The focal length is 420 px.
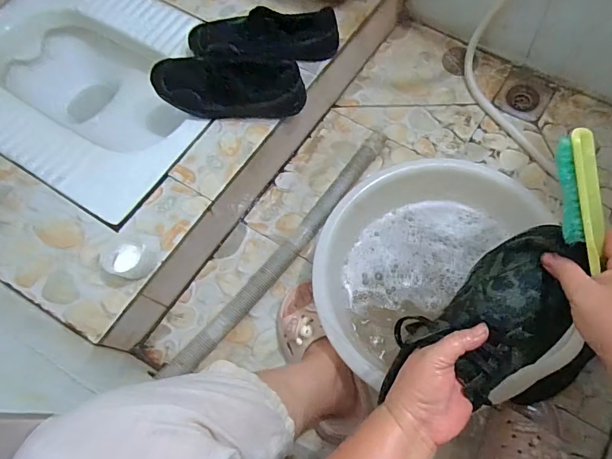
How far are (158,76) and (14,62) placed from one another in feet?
1.11

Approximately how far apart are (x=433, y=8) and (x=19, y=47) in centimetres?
82.7

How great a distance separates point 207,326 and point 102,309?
0.485 feet

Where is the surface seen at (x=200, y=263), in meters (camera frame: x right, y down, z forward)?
(-0.174, 0.061, 0.772)

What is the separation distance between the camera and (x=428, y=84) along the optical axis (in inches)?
34.11

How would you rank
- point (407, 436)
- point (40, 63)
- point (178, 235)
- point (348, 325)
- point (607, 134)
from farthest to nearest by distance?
point (40, 63) → point (607, 134) → point (178, 235) → point (348, 325) → point (407, 436)

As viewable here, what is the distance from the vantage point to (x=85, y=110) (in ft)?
3.50

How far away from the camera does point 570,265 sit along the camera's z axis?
31.8cm

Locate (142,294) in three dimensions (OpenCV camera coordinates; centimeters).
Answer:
(-23.8, 10.0, 68.1)

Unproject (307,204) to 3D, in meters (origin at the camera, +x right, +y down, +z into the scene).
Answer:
(0.009, -0.046, 0.809)

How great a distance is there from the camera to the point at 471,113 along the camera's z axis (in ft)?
2.72

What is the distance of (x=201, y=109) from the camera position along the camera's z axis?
2.553 feet

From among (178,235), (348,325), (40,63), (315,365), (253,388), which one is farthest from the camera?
(40,63)

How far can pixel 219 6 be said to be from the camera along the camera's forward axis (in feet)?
2.88

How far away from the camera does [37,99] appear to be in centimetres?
97.3

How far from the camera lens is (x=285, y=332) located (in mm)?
669

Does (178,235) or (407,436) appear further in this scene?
(178,235)

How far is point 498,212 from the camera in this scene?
2.119 ft

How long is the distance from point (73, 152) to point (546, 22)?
86.6 centimetres

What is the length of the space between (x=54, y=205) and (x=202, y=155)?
0.781 feet

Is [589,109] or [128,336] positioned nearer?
[128,336]

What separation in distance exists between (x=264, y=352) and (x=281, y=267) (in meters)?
0.14

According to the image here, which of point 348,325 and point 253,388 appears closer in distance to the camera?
point 253,388
